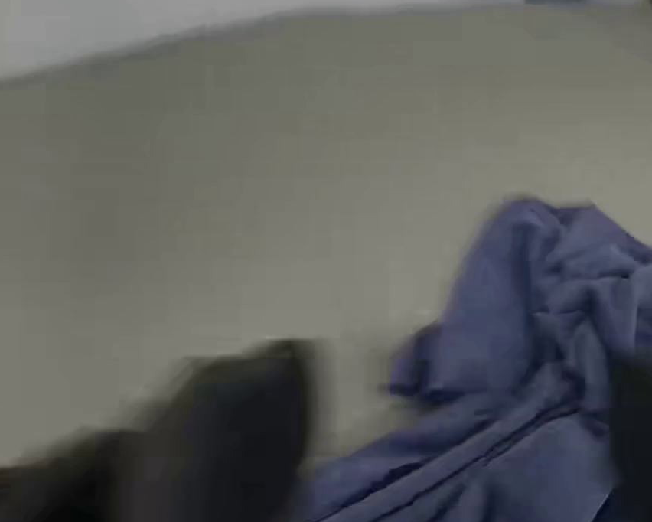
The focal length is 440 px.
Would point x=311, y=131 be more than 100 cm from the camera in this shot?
No.
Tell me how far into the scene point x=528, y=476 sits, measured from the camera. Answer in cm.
About 20.9 cm from the camera.
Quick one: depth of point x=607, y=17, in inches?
27.3 in, roughly.
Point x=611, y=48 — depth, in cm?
59.1 cm.
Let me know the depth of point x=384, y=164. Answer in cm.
Approximately 45.9 cm.
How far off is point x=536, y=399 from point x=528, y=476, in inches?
Around 1.9 in, point to point.
